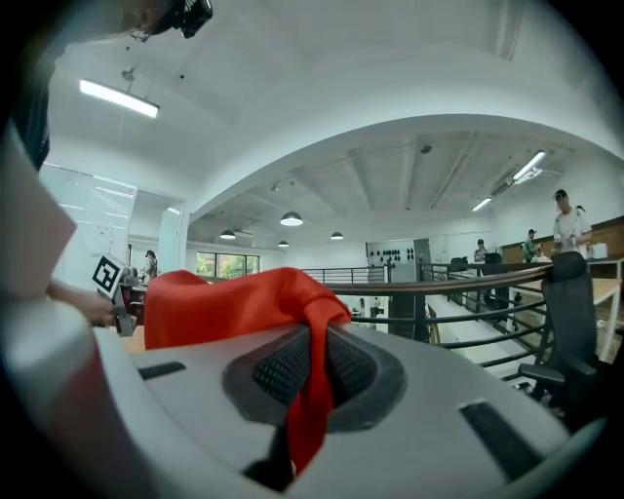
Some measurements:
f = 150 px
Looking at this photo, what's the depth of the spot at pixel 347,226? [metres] 7.124 metres
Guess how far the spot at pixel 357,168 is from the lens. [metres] 3.829 metres
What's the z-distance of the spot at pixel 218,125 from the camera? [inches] 79.9 inches
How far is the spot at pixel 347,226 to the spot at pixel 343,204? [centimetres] 135.7 centimetres
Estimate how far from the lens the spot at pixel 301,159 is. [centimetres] 139.0 centimetres
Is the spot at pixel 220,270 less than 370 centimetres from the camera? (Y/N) N
